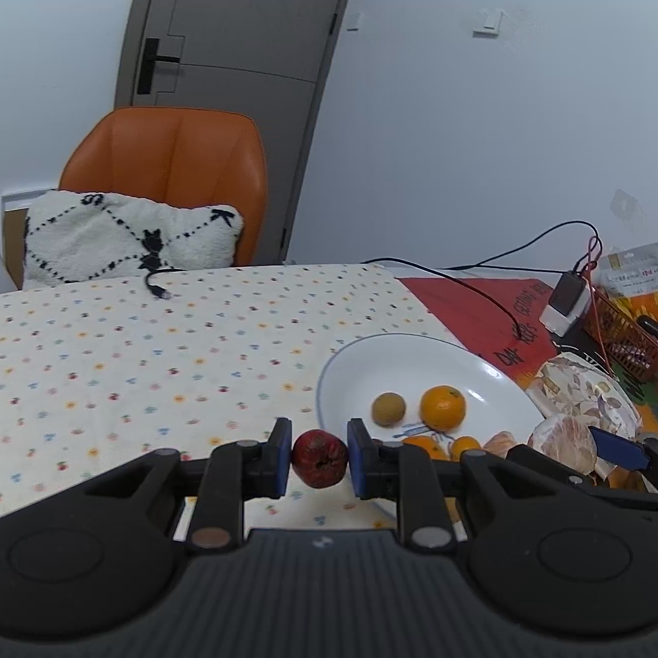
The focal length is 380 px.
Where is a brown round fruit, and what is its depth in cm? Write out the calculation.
Location: (389, 409)
Endpoints: (371, 410), (406, 410)
Size in the image = 406 − 371 = 35 px
Physical size ≈ 2.7 cm
Distance from the camera = focal length × physical size / size in the image = 380 × 2.7 / 35 = 29.3 cm
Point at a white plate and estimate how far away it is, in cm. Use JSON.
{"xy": [360, 357], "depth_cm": 31.5}
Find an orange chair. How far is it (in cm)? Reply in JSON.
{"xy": [173, 166], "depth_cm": 73.7}
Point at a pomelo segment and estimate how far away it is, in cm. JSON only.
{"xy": [562, 445], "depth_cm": 18.9}
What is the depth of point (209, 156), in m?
0.724
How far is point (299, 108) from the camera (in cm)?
146.9
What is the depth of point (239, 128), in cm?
71.5
